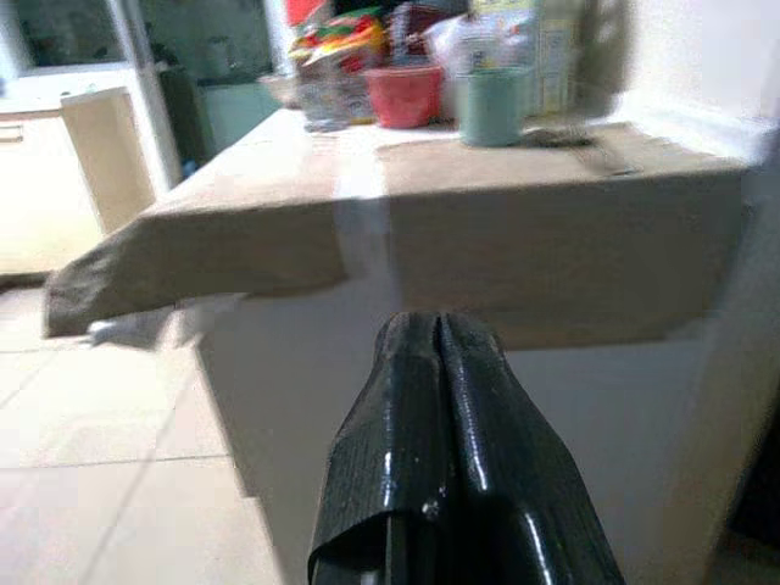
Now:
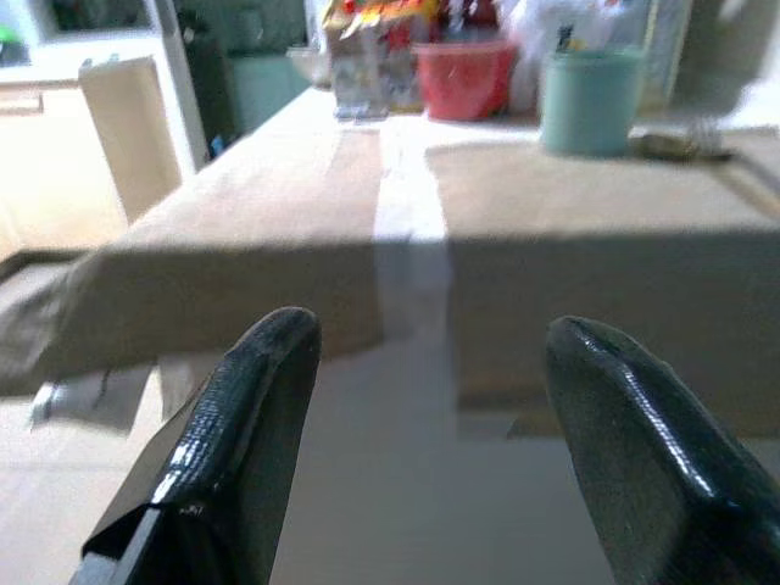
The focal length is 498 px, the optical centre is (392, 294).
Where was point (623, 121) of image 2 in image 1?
[516, 120]
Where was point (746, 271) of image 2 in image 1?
[587, 212]
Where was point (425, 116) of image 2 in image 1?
[376, 126]
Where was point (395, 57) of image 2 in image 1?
[351, 80]
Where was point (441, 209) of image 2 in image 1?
[383, 181]
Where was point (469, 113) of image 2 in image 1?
[410, 123]
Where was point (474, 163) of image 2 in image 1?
[409, 155]
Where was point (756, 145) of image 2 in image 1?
[609, 135]
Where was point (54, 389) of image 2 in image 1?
[103, 323]
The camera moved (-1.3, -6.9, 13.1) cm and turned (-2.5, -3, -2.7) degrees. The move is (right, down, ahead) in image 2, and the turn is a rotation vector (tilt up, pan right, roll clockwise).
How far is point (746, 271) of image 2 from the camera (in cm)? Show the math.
Match in image 1: (587, 212)
Lens distortion: small
Without the rotation = (587, 212) rotated by (2.5, 3, 2.7) degrees = (624, 198)
Parallax in x = 624 - 746 = -122 px
Pixels from centre = 624 - 392 = 232 px
Depth = (focal length × move right - pixels from centre × move ahead) / parallax = (498 × (-1.3) - 232 × 13.1) / (-122) = (-647.4 - 3039.2) / (-122) = -3686.6 / (-122) = 30.2 cm
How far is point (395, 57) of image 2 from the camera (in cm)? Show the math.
Match in image 1: (351, 80)
Lens distortion: small
Without the rotation = (351, 80) rotated by (2.5, 3, 2.7) degrees = (387, 53)
Parallax in x = 387 - 395 = -8 px, too small to triangulate
Depth by eye ≈ 60.1 cm
